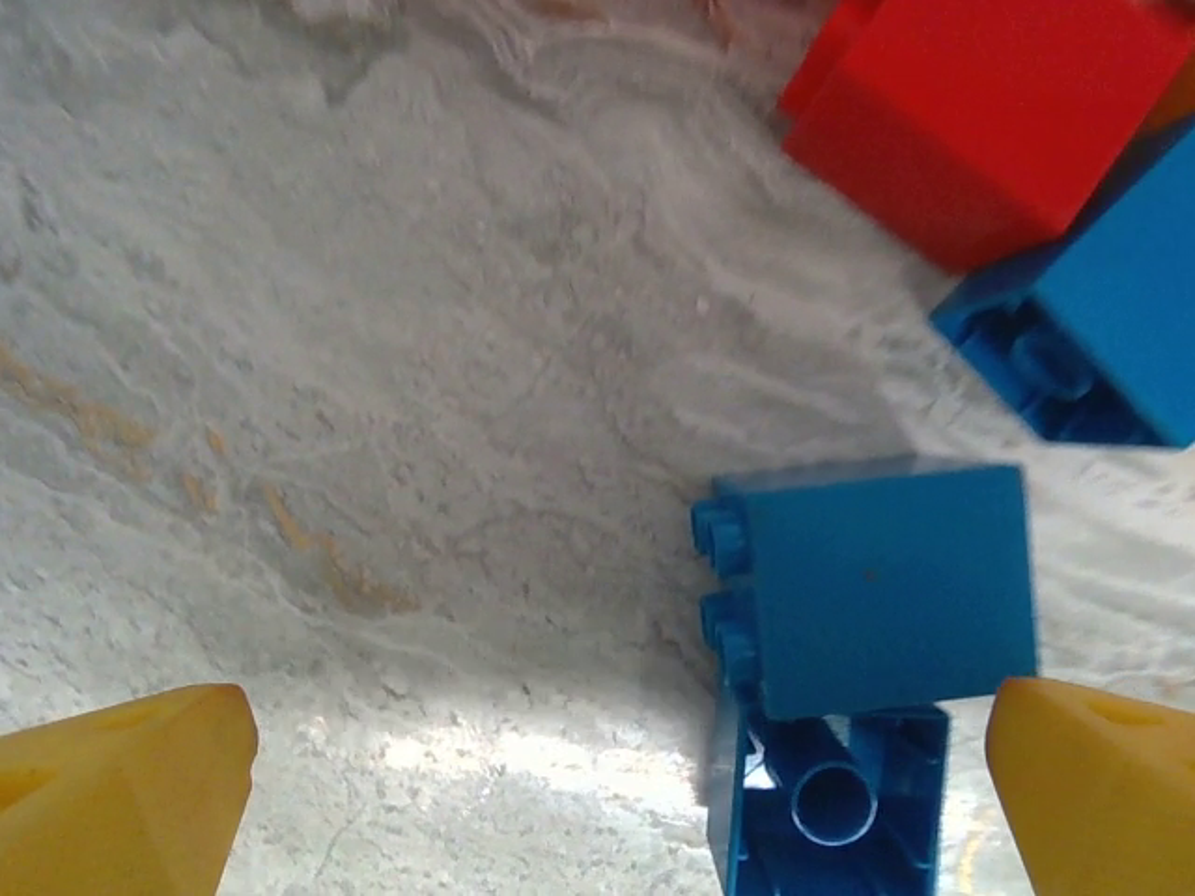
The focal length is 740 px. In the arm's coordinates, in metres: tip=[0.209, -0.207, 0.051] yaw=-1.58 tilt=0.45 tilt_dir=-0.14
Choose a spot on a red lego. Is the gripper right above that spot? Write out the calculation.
Red lego: pixel (968, 120)
Spot straight below the gripper: (603, 646)
Gap right in the picture ~ 0.047 m
Gap up in the picture ~ 0.079 m
Picture right, in the arm's axes = (cos(yaw), sin(yaw)) = (cos(-1.58), sin(-1.58)) = (-0.009, -1.000)
Picture up, in the arm's axes = (-sin(yaw), cos(yaw)) = (1.000, -0.009)
Move = gap right * picture right + gap up * picture up = 0.047 * (-0.009, -1.000) + 0.079 * (1.000, -0.009) = (0.079, -0.048) m
Goal = tip + move = (0.209, -0.207) + (0.079, -0.048) = (0.288, -0.255) m
Length of the move = sqrt(0.079**2 + (-0.048)**2) = 0.092 m
Lined up (within 0.02 m)? 0.092 >= 0.02, so no
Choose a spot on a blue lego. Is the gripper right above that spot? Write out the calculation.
Blue lego: pixel (878, 583)
Spot straight below the gripper: (603, 646)
Gap right in the picture ~ 0.036 m
Gap up in the picture ~ 0.017 m
Picture right, in the arm's axes = (cos(yaw), sin(yaw)) = (cos(-1.58), sin(-1.58)) = (-0.009, -1.000)
Picture up, in the arm's axes = (-sin(yaw), cos(yaw)) = (1.000, -0.009)
Move = gap right * picture right + gap up * picture up = 0.036 * (-0.009, -1.000) + 0.017 * (1.000, -0.009) = (0.017, -0.036) m
Goal = tip + move = (0.209, -0.207) + (0.017, -0.036) = (0.226, -0.243) m
Length of the move = sqrt(0.017**2 + (-0.036)**2) = 0.040 m
Lined up (within 0.02 m)? 0.040 >= 0.02, so no
